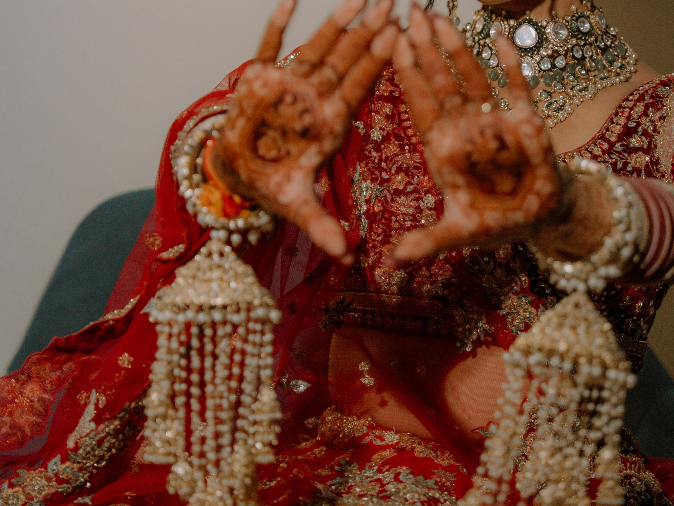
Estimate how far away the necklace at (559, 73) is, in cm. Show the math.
Endpoints: (483, 6), (557, 123)
Real size ≈ 12.3 cm
Size in the image = √((557 − 483)² + (123 − 6)²) = 138 px
Focal length ≈ 2260 px
Distance from the camera = focal length × real size / size in the image = 2260 × 12.3 / 138 = 201.4 cm
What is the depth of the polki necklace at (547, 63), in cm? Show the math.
Endpoints: (481, 7), (556, 124)
Real size ≈ 12.3 cm
Size in the image = √((556 − 481)² + (124 − 7)²) = 139 px
Distance from the camera = focal length × real size / size in the image = 2260 × 12.3 / 139 = 200.0 cm
